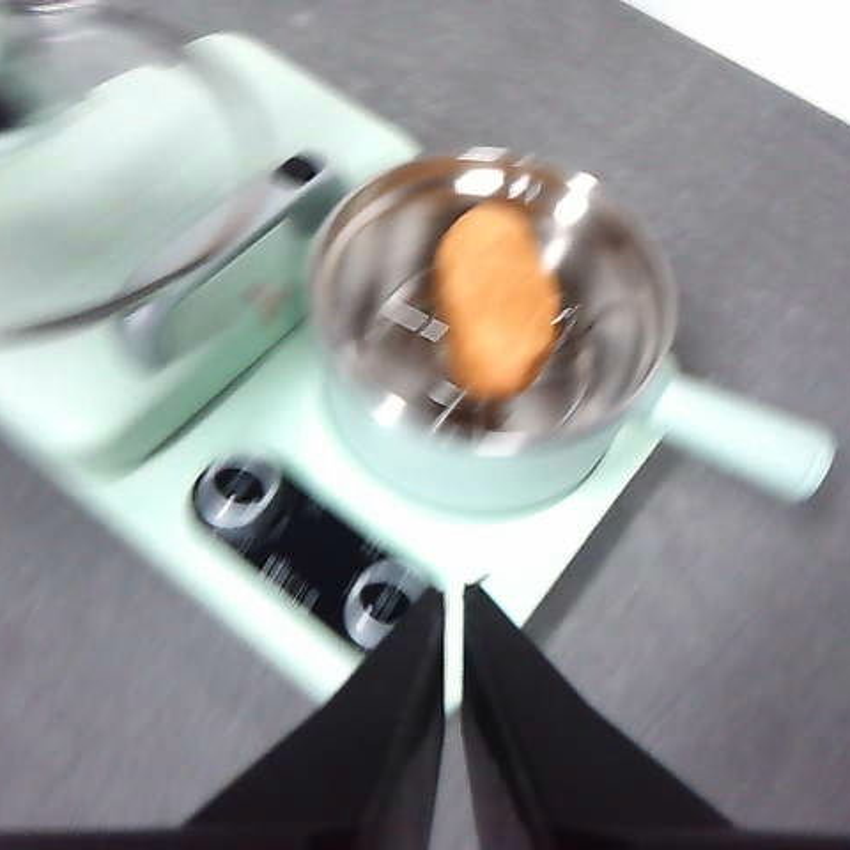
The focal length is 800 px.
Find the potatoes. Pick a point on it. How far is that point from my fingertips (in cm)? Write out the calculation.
Where the fingertips would meet: at (456, 613), depth ≈ 12.3 cm
Potatoes: at (493, 294), depth ≈ 34.7 cm
Ahead = object depth − fingertip depth = 34.7 − 12.3 = 22.4 cm
Right of the fingertips ≈ 1.8 cm
Down from the fingertips ≈ -8.5 cm
Distance = √(ahead² + right² + down²) = √(22.4² + 1.8² + (-8.5)²) = 24.0 cm
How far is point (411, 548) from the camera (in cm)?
37.3
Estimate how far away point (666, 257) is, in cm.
54.8
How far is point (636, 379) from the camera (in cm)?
33.1
